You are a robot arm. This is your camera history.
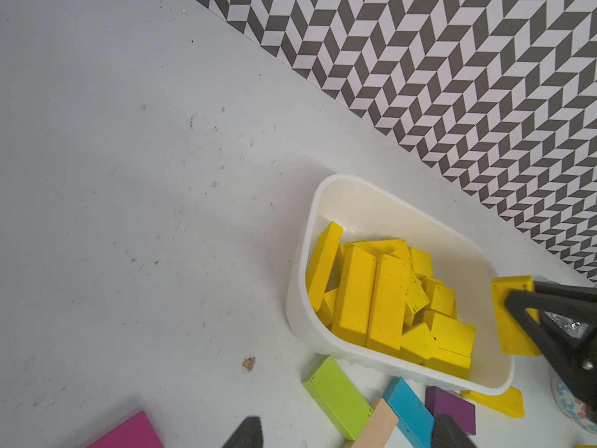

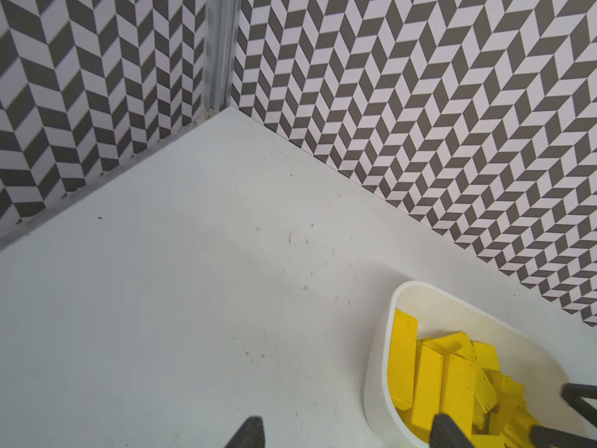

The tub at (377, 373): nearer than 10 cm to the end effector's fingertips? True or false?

false

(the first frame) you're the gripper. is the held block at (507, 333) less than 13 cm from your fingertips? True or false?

false

